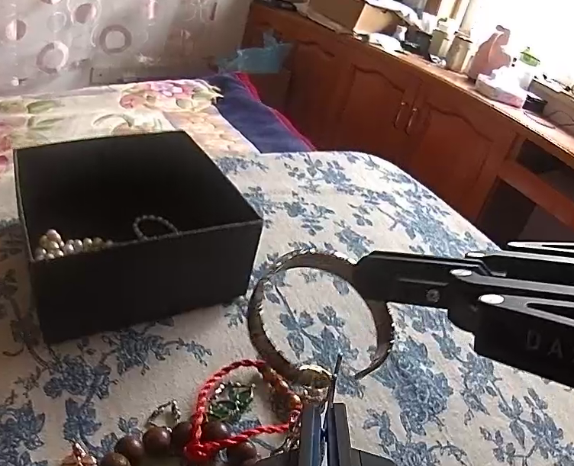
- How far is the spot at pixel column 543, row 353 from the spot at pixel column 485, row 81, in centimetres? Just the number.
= 146.8
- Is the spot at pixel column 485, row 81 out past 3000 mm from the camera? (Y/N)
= N
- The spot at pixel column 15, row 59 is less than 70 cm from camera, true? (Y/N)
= N
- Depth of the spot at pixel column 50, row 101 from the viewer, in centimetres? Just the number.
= 117.9
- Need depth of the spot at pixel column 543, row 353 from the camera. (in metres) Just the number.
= 0.116
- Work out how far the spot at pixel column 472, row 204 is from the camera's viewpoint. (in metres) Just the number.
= 1.417
